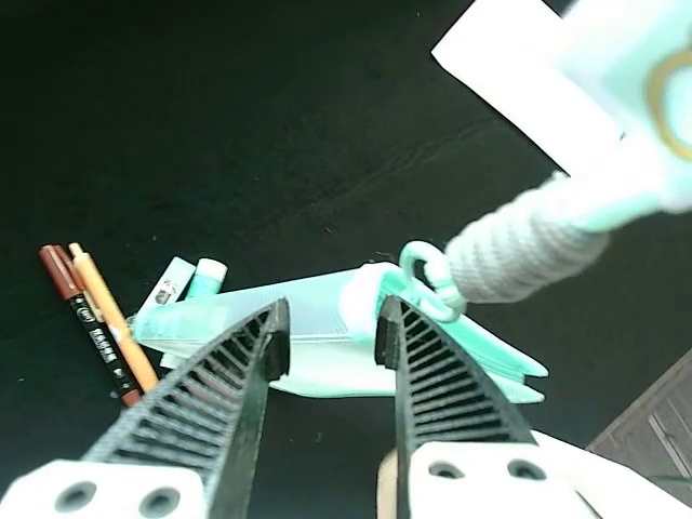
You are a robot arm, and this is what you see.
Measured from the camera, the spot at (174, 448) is 8.6 centimeters away.
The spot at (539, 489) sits 7.4 centimeters from the camera.
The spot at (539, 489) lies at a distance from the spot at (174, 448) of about 6.0 centimeters.
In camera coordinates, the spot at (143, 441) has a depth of 8.6 centimeters.
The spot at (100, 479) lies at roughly 7.2 centimeters from the camera.
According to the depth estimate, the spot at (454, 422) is 9.1 centimeters from the camera.
